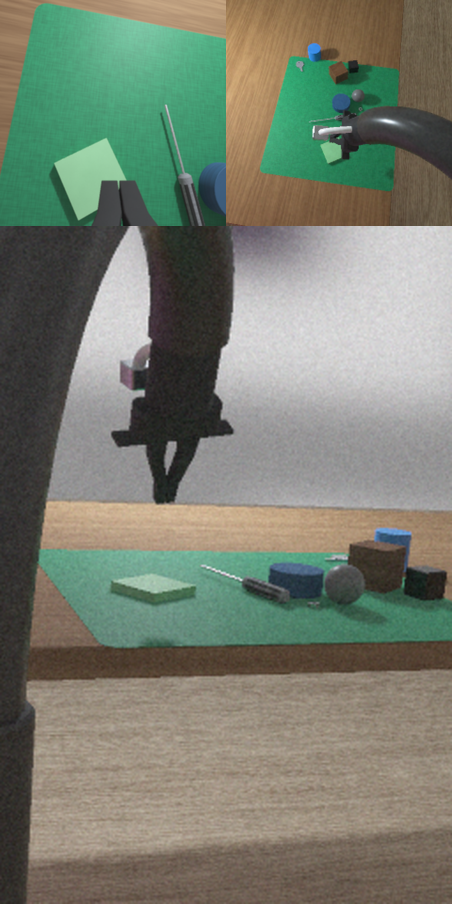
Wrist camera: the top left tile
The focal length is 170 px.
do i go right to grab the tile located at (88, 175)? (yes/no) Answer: no
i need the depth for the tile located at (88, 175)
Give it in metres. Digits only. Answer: 0.188
